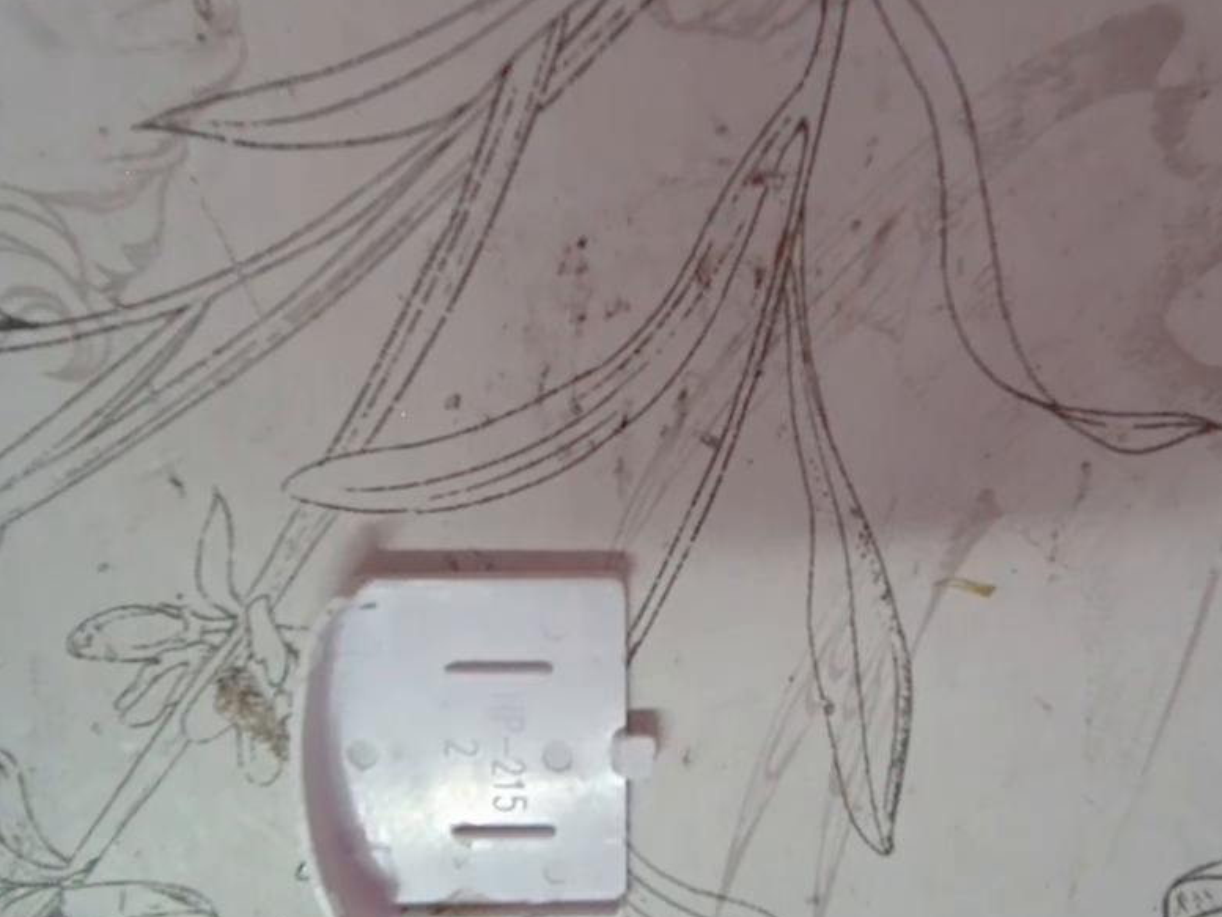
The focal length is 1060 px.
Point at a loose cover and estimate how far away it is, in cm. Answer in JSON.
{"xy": [477, 747], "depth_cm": 14.7}
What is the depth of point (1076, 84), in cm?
13.1
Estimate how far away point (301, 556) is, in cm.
14.2
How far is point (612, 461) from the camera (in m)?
0.140
